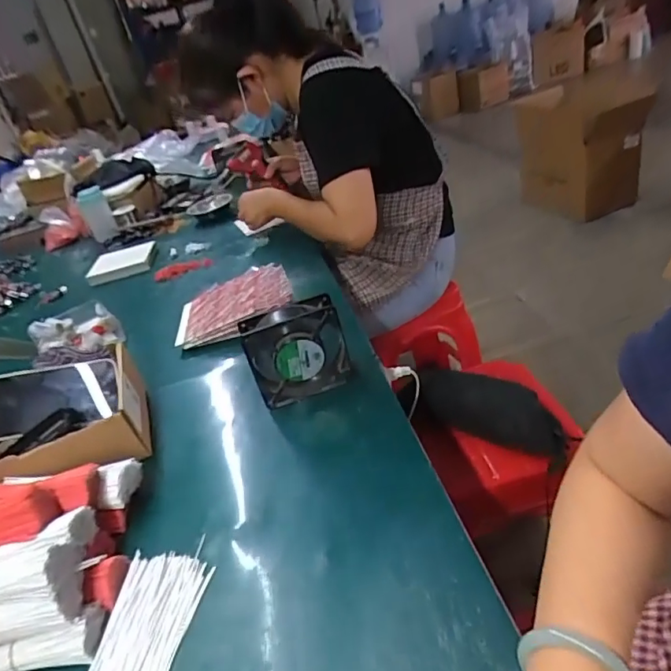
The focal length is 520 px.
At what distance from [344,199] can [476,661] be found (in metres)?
0.849

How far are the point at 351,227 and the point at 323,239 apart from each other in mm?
66

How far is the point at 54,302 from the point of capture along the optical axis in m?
1.153

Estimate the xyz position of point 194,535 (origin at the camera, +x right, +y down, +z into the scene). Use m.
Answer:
(-0.176, 0.249, 0.654)

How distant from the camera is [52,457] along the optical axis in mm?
586

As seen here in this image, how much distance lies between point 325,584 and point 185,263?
2.809 ft

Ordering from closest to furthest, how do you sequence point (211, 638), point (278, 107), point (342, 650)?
point (342, 650) < point (211, 638) < point (278, 107)

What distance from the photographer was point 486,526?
0.839 metres

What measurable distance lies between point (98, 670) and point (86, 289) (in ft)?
2.806

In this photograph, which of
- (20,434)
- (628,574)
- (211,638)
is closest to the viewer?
(628,574)

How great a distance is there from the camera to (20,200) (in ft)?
5.383

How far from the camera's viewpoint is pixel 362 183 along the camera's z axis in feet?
3.338

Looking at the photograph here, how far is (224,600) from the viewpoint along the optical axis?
475 mm

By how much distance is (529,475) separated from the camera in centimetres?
79.8

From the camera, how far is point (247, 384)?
68.2 cm

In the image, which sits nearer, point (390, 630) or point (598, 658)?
point (598, 658)

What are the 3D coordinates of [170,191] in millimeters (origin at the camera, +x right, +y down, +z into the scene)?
(-506, -441, 1606)

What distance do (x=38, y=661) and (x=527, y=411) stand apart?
2.156ft

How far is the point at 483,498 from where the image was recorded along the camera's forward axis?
81.0 centimetres

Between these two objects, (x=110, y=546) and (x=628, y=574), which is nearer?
(x=628, y=574)

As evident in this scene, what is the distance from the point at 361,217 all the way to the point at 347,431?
2.026ft

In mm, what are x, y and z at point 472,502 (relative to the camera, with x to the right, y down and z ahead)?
(214, 259, 813)

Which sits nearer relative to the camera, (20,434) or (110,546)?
(110,546)
